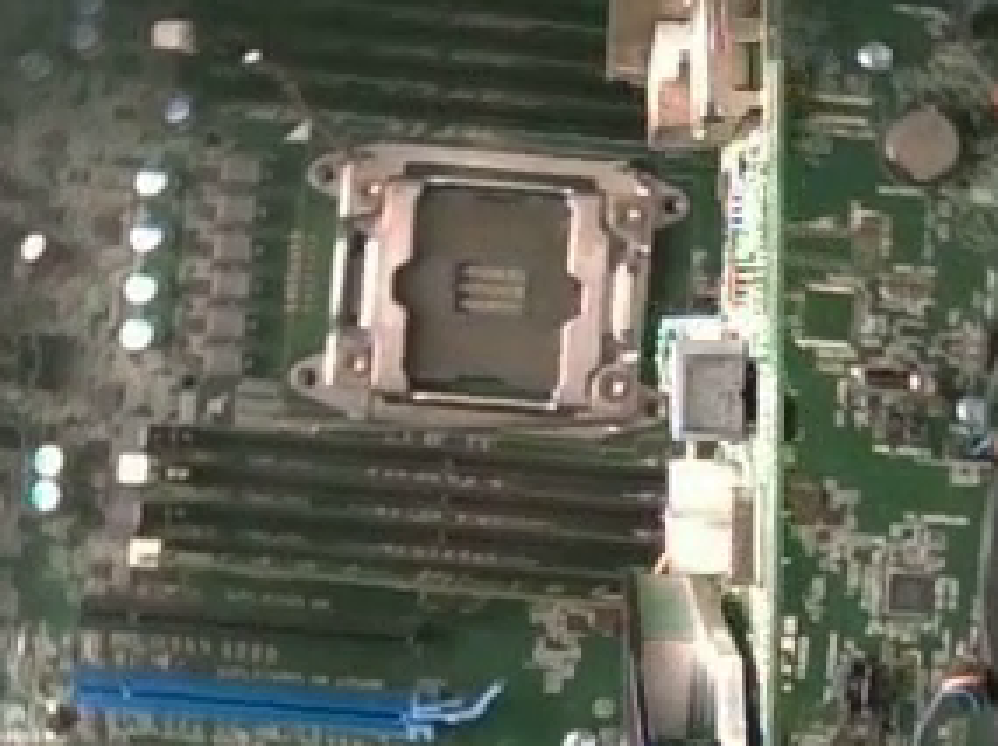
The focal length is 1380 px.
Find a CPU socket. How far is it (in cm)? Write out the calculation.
Pixel: (491, 271)
Endpoints: (333, 274), (647, 306)
Size in the image = √((647 − 333)² + (306 − 274)²) = 316 px
True size ≈ 8.5 cm
Depth = focal length × true size ÷ size in the image = 1380 × 8.5 ÷ 316 = 37.1 cm
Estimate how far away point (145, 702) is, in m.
0.36
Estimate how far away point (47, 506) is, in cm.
36.5
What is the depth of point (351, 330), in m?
0.37
